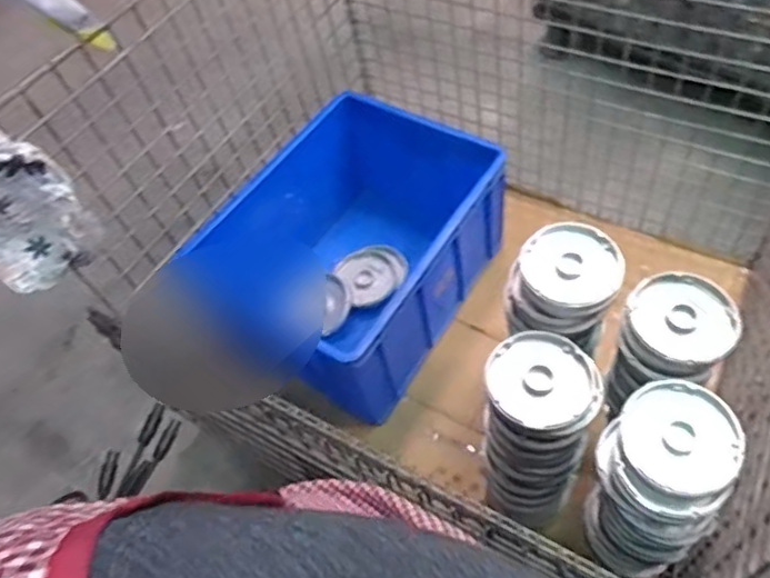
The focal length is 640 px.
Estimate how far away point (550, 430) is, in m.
0.912
